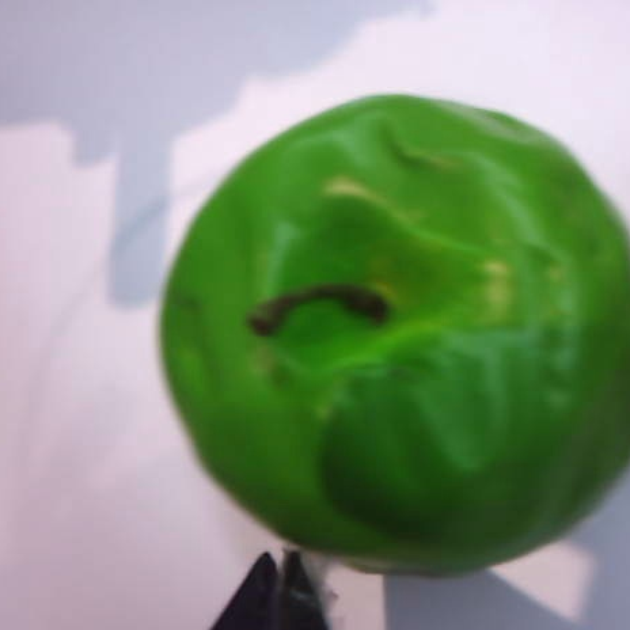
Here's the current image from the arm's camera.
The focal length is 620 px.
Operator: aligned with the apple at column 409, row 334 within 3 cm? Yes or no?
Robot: no
